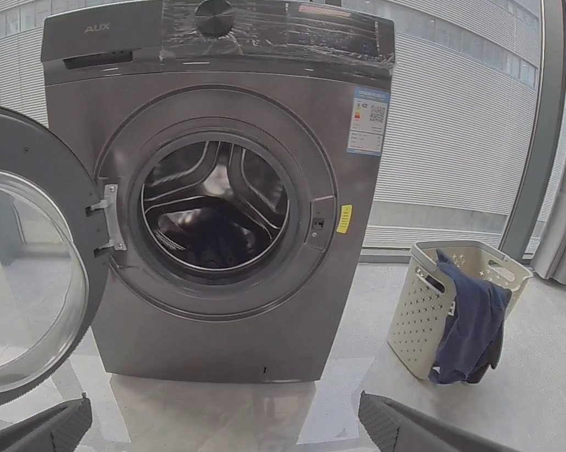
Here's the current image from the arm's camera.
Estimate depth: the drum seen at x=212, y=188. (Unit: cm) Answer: 75.6
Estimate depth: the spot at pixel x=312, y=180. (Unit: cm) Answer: 50.9
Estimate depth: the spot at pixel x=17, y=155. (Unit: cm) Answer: 26.4
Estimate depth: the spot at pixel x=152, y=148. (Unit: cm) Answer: 43.6
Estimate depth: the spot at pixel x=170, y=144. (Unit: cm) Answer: 43.6
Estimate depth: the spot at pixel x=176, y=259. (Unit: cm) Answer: 59.1
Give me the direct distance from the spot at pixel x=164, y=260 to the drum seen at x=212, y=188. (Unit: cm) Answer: 27.1
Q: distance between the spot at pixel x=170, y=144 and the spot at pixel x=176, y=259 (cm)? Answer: 26.7
